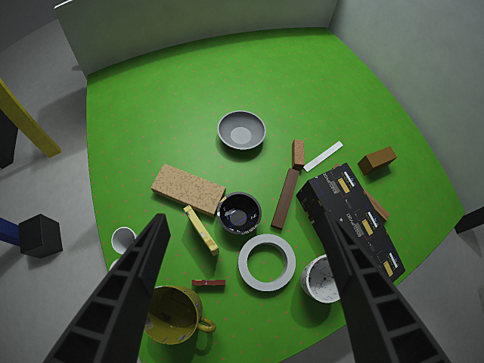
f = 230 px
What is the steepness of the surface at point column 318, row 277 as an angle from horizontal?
1 deg

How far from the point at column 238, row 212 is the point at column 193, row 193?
9.6 cm

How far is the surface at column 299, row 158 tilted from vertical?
88 deg

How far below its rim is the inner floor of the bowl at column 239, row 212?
3.6 cm

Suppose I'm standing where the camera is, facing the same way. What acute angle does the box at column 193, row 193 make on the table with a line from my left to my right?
20 deg

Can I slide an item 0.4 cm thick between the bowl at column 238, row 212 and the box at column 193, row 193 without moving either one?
yep

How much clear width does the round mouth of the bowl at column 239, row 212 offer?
7.3 cm

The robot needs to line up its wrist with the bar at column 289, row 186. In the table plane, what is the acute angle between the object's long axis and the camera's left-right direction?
70 deg

